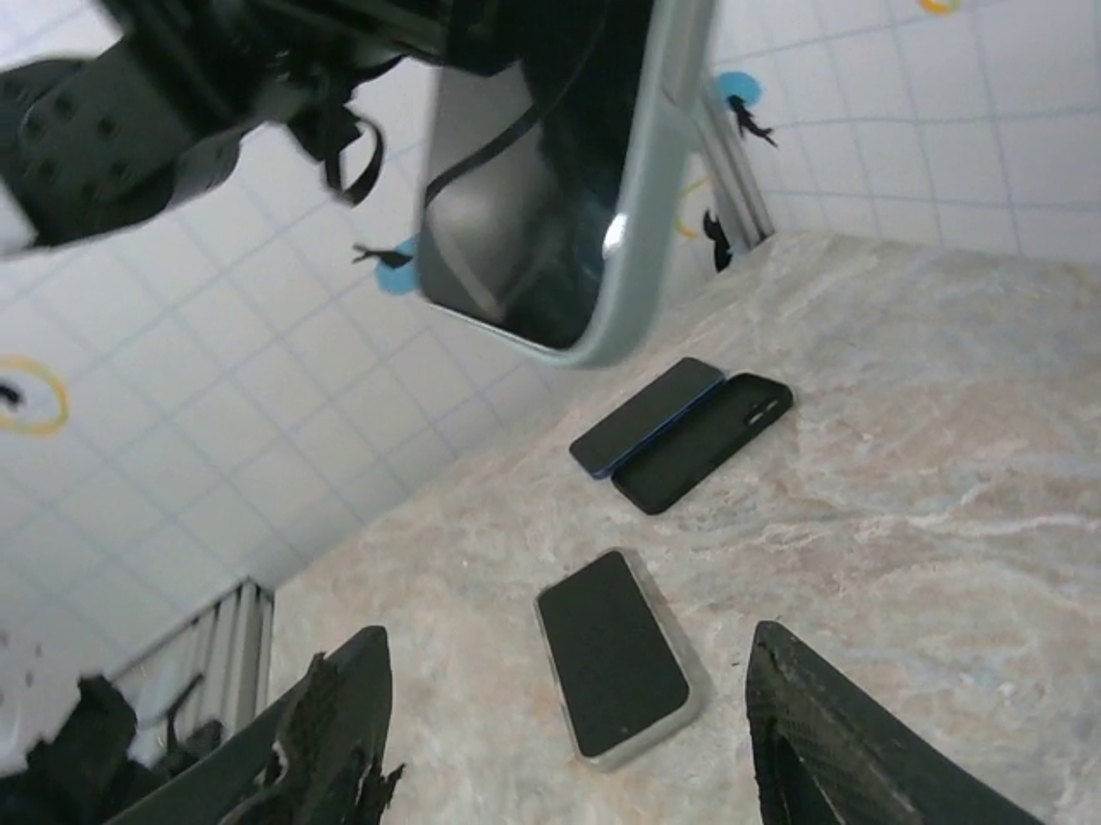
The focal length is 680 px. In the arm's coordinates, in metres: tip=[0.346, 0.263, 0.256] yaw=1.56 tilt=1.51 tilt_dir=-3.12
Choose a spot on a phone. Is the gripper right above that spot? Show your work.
Phone: at (542, 172)
Where the gripper would land: below the picture
Error right in the picture: about 0.023 m
Error up in the picture: about 0.056 m
Picture right, in the arm's axes = (cos(yaw), sin(yaw)) = (cos(1.56), sin(1.56)) = (0.011, 1.000)
Picture up, in the arm's axes = (-sin(yaw), cos(yaw)) = (-1.000, 0.011)
Move = error right * picture right + error up * picture up = 0.023 * (0.011, 1.000) + 0.056 * (-1.000, 0.011) = (-0.056, 0.024) m
Goal = tip + move = (0.346, 0.263) + (-0.056, 0.024) = (0.290, 0.287) m
Length of the move = sqrt((-0.056)^2 + 0.024^2) = 0.061 m
Lined up (within 0.02 m)? 0.061 >= 0.02, so no
